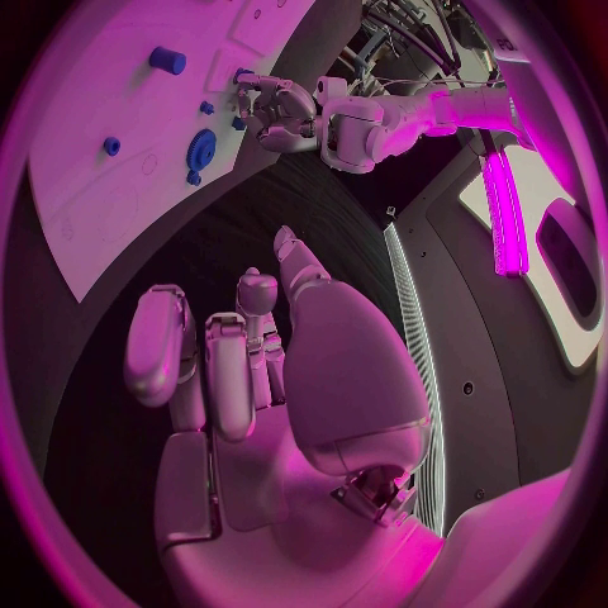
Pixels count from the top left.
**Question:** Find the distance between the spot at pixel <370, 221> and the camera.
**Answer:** From the lens, the spot at pixel <370, 221> is about 2.44 metres away.

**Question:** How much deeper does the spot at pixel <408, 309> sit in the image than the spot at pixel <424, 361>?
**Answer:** The spot at pixel <408, 309> sits deeper in the scene than the spot at pixel <424, 361>, by 0.40 metres.

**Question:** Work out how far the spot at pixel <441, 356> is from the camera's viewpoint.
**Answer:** The spot at pixel <441, 356> sits 1.10 metres from the camera.

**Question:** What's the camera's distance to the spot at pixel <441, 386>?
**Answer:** The spot at pixel <441, 386> has a depth from the camera of 0.99 metres.

